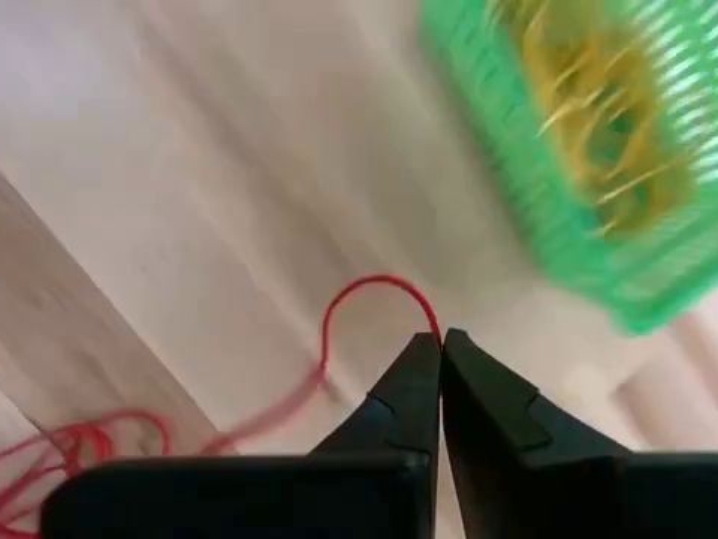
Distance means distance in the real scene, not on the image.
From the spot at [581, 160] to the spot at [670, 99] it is 2.0 inches.
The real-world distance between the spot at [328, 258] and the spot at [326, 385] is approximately 2.0 inches.
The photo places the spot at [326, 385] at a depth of 7.6 inches.
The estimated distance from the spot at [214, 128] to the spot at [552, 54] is 5.5 inches.
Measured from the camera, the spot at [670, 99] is 7.9 inches away.
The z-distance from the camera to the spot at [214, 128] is 7.3 inches.
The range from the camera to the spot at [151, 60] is 7.2 inches.
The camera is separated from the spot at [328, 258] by 7.6 inches.
